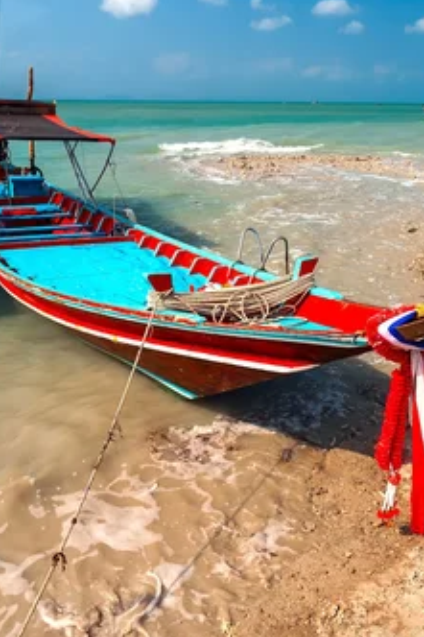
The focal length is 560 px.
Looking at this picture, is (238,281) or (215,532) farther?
(238,281)

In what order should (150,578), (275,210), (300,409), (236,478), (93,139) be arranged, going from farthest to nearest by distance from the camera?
(275,210)
(93,139)
(300,409)
(236,478)
(150,578)

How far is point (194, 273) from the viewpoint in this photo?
31.0 feet

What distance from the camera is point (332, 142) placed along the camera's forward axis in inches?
1786

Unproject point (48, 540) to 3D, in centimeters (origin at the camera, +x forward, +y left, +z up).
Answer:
(564, 151, -205)

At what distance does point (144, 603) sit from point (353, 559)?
178cm

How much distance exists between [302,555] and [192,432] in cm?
230

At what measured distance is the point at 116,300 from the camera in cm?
837

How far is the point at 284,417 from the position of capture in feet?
23.9

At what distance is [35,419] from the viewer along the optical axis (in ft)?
24.8

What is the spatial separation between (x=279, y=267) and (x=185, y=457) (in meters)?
6.93

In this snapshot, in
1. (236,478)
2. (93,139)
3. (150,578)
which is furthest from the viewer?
(93,139)

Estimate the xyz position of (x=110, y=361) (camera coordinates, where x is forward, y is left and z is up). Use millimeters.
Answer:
(8883, 1536, -626)

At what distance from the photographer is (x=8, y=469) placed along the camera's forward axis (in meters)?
6.62

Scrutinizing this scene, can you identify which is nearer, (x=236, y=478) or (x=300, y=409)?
(x=236, y=478)

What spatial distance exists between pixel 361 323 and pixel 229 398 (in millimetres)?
2429

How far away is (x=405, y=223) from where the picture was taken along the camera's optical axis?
16.7 metres

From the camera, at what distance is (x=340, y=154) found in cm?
3663

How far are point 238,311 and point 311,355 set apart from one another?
1361mm

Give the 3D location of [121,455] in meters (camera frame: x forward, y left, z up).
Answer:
(6.73, 1.01, -1.54)

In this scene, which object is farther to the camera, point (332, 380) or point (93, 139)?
point (93, 139)

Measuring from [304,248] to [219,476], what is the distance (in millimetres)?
9135

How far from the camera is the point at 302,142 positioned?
46.6m
